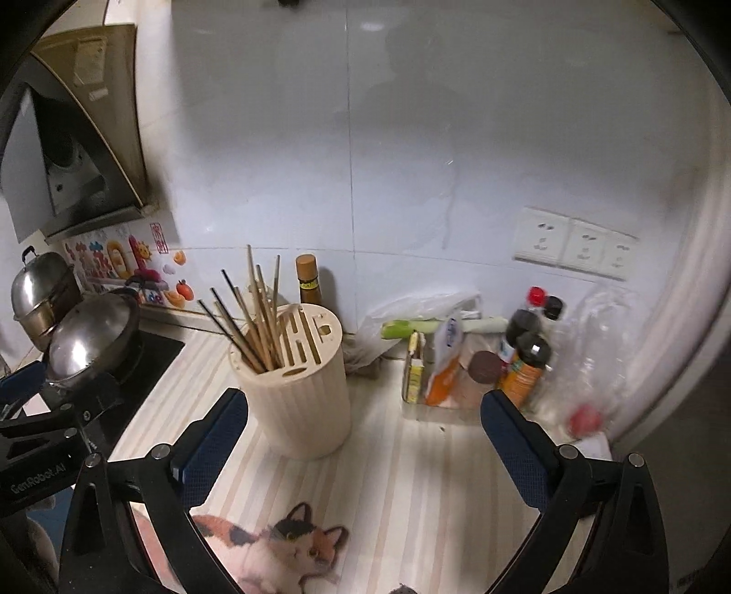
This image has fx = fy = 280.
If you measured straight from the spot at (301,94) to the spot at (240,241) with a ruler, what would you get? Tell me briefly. Looks like 11.3 in.
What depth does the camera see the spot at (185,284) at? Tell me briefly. Approximately 22.9 in.
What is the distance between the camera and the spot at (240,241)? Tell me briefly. 19.0 in from the camera.
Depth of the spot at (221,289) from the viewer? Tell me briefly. Approximately 22.3 in.
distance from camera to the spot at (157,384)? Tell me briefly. 19.4 in from the camera.
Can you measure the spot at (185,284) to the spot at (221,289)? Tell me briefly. I get 4.8 in.
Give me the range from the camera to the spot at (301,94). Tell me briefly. It's 12.1 in away.
